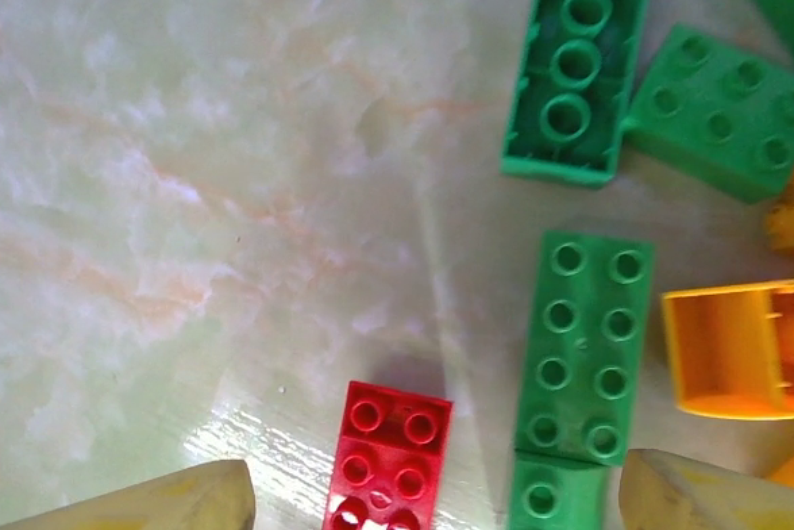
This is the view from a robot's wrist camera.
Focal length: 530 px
Would 'it's to the right of the green lego @ x=586, y=23' be a correct hint for locating the red lego @ x=390, y=448 in this photo?
no
To slip past the green lego @ x=586, y=23 without contact, should the gripper travel along the right or left part of the frame?
left
A hand sweeping in sideways from the right side of the frame would come level with which one first, the green brick @ x=589, y=314 or the red lego @ x=390, y=448?
the green brick
